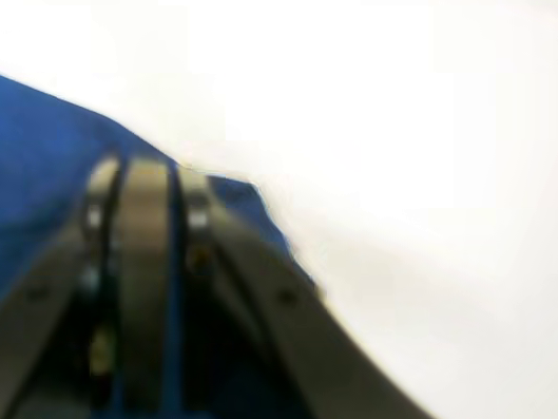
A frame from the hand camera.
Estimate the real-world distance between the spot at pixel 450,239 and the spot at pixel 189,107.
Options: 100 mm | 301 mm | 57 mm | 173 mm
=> 100 mm
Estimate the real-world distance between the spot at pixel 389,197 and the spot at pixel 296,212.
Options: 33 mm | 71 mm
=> 33 mm
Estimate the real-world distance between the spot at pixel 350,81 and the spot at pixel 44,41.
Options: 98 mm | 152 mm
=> 98 mm
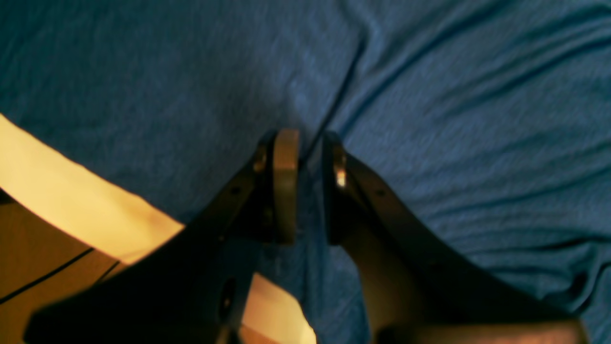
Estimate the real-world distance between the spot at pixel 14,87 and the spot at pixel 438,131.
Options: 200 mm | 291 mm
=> 291 mm
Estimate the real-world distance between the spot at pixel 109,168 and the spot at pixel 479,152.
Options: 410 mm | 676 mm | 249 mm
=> 249 mm
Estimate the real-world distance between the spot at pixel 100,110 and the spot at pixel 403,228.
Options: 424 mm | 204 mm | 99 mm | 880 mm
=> 204 mm
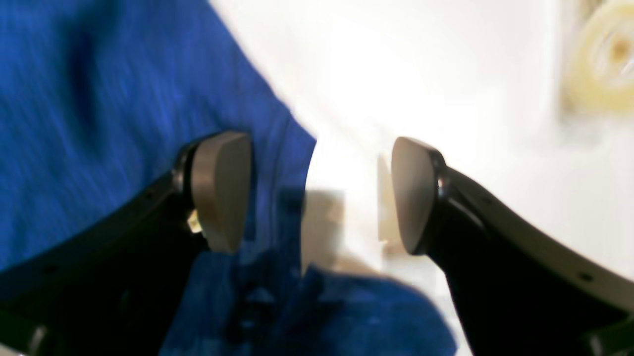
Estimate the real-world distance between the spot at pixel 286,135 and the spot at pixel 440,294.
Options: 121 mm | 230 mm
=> 121 mm
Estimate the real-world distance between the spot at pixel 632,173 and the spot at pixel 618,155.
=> 17 mm
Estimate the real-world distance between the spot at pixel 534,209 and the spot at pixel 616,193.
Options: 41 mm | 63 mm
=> 63 mm
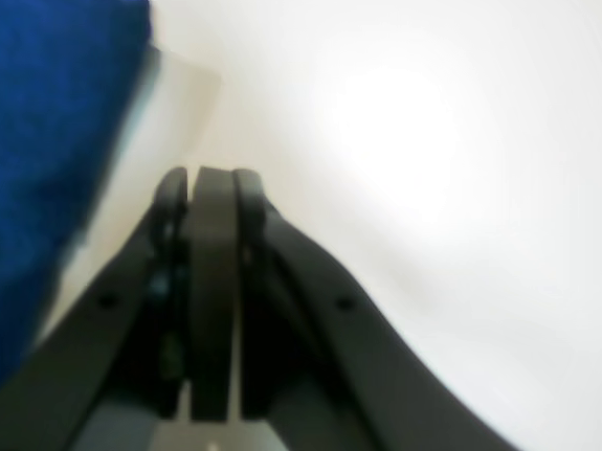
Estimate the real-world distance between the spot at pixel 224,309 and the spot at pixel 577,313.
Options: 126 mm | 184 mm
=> 126 mm
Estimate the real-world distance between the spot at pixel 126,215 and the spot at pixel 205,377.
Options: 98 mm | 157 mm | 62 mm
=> 98 mm
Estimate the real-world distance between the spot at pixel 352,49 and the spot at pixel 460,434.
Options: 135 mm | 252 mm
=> 135 mm
